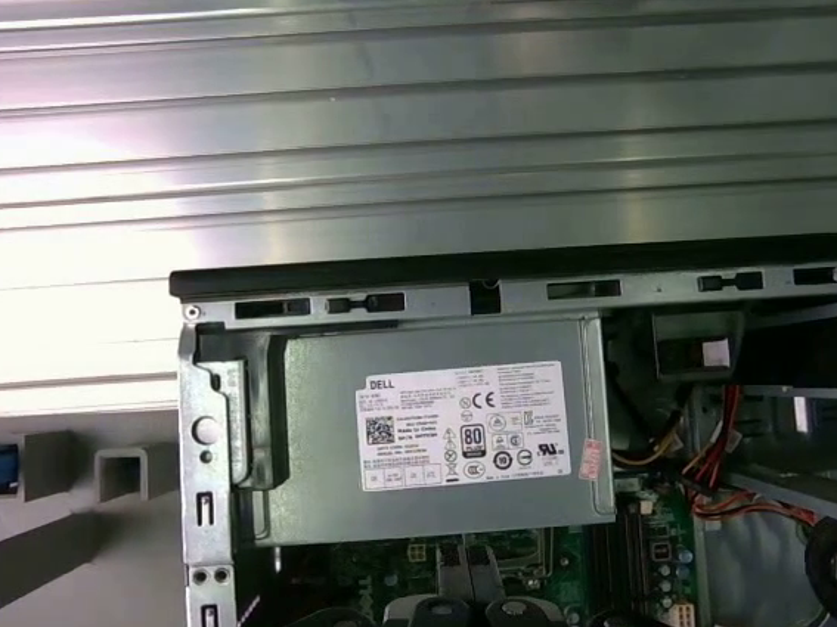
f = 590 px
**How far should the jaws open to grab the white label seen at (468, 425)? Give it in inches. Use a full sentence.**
To grasp the white label seen at (468, 425), the gripper must open about 1.7 in.

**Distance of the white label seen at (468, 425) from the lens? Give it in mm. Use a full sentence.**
The distance between the lens and the white label seen at (468, 425) is 216 mm.

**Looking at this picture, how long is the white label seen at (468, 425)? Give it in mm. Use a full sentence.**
Lengthwise, the white label seen at (468, 425) comes in at around 77 mm.

